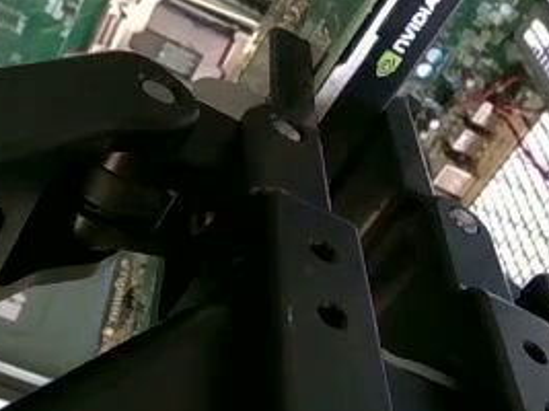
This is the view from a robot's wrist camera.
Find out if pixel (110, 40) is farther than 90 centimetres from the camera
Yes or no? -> No
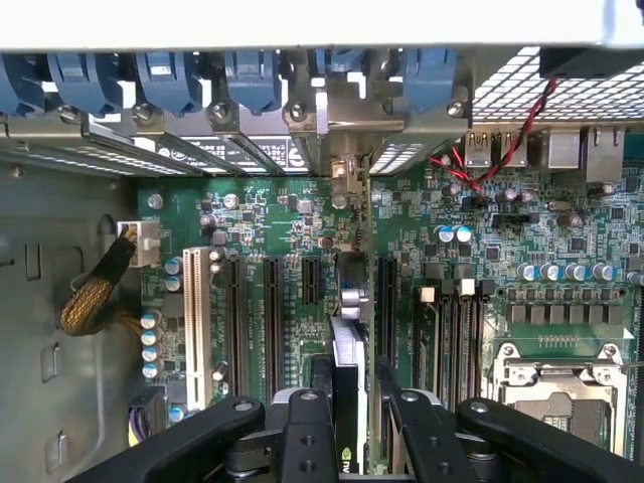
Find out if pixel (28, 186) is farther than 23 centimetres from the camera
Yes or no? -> No
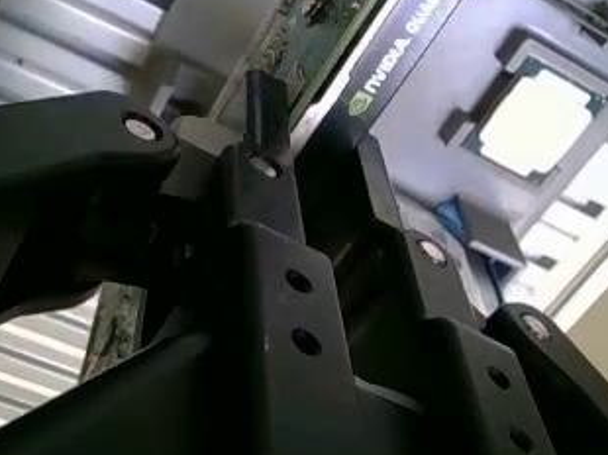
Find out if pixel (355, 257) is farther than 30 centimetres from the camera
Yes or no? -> No
